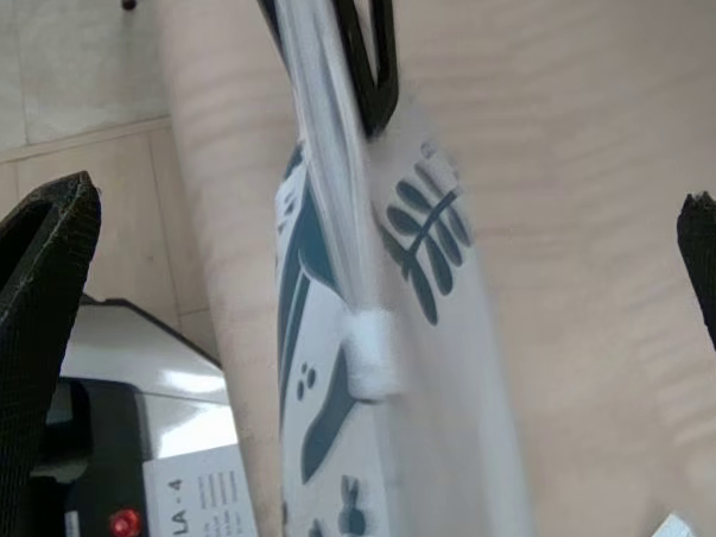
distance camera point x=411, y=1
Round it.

0.31m

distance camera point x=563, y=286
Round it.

0.26m

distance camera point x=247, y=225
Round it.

0.27m

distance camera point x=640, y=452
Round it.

0.23m

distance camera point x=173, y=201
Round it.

1.19m

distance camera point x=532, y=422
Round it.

0.24m

